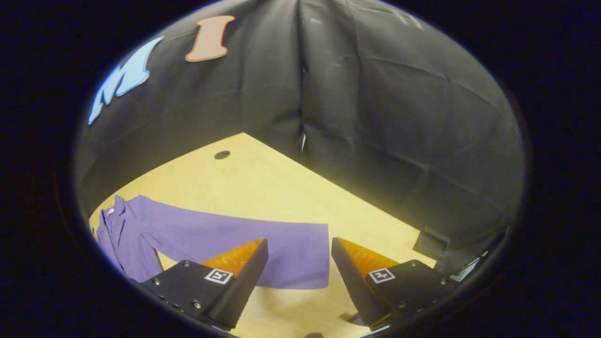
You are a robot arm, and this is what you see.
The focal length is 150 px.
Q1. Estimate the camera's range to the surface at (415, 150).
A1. approximately 14.0 inches

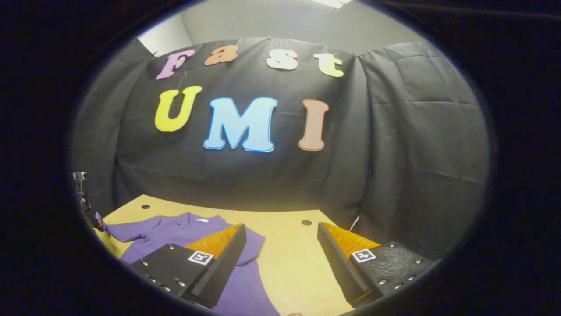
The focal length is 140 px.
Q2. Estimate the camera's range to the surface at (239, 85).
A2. approximately 24.1 inches

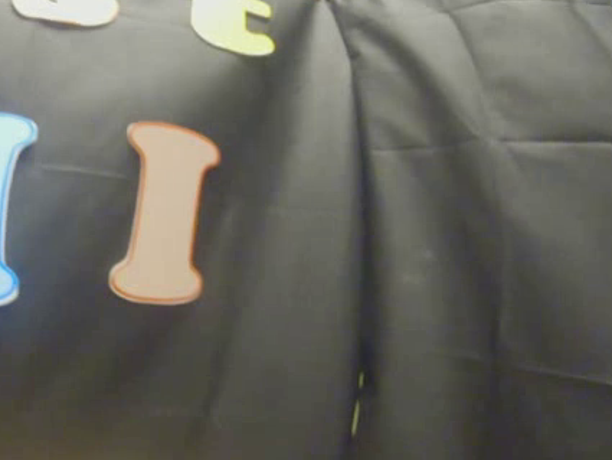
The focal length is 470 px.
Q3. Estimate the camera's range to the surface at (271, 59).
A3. approximately 36.4 inches

